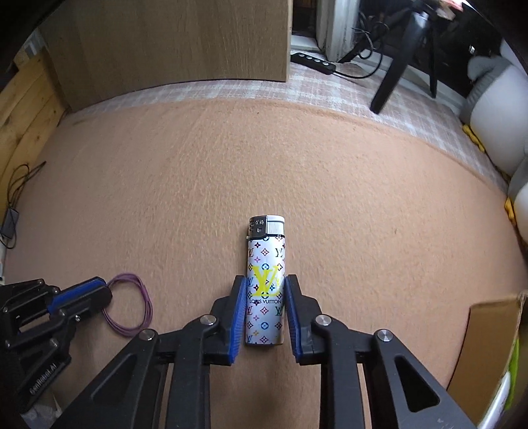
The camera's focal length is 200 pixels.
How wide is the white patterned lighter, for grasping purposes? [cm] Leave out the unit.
2.1

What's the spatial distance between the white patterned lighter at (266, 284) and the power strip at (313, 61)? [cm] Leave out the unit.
29.5

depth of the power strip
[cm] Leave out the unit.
21.1

